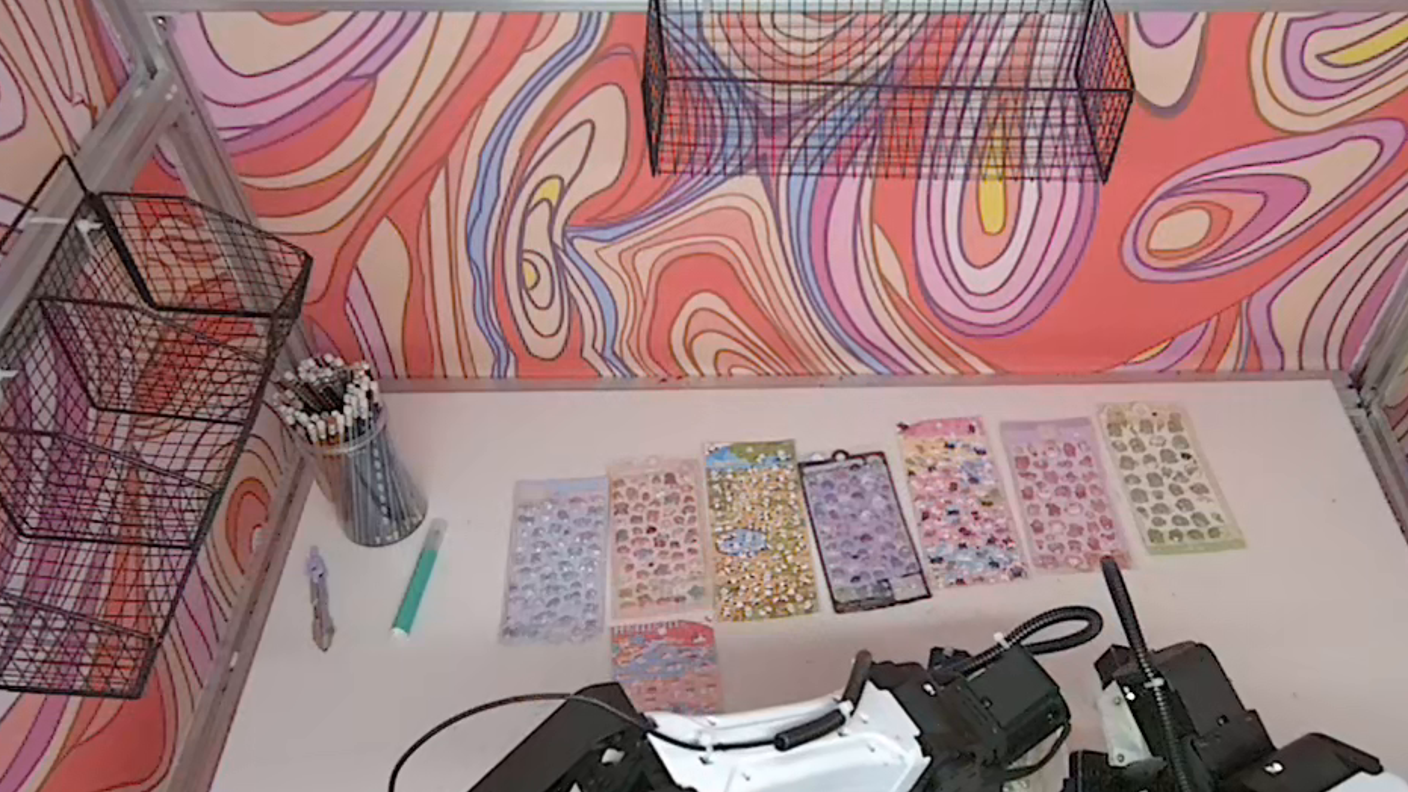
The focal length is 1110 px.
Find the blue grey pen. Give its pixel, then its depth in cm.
(316, 570), 105.7 cm
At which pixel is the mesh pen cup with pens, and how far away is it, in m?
(327, 404), 0.994 m
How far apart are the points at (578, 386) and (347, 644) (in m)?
0.39
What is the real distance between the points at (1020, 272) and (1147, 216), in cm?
13.6
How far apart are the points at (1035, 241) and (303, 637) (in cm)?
80.9
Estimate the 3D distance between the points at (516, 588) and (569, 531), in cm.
7.8
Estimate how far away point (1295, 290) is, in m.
1.18
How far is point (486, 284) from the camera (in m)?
1.17
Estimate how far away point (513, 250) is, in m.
1.14
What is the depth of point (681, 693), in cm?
98.0
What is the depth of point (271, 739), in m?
0.96
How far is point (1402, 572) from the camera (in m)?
1.08
